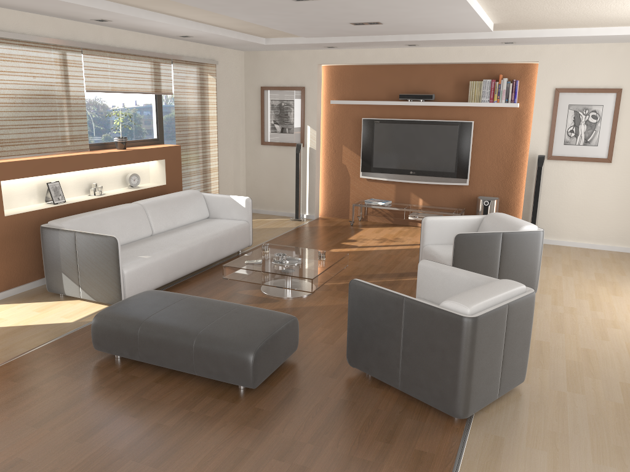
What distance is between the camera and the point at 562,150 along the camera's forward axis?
690 centimetres

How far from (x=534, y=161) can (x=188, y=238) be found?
451 cm

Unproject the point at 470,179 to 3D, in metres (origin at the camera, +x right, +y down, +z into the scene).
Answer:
(2.19, -0.80, 7.68)

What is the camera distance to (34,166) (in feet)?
16.6

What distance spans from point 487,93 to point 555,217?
6.06 feet

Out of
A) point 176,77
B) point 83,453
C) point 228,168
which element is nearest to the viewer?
point 83,453

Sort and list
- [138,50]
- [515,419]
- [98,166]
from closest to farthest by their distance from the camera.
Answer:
[515,419] < [98,166] < [138,50]

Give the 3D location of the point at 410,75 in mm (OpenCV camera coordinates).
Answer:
(1343, -2265, 7711)

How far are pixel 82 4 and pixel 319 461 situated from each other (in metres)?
4.03

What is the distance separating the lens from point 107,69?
19.2 feet

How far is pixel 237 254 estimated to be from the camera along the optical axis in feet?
21.1

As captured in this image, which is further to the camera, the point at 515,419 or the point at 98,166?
the point at 98,166

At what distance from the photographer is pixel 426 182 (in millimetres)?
7847

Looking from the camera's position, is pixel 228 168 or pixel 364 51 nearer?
pixel 364 51

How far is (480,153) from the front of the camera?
7556 mm

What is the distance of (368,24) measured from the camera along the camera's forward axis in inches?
207

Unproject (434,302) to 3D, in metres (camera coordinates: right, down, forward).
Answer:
(0.86, 0.48, 3.93)

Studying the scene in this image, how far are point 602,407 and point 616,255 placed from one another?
13.1ft

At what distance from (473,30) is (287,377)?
4071mm

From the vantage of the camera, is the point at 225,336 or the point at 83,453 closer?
the point at 83,453

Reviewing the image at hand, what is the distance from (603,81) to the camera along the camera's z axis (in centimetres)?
658

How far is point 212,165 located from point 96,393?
16.3ft

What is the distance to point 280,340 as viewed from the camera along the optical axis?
3.56 m
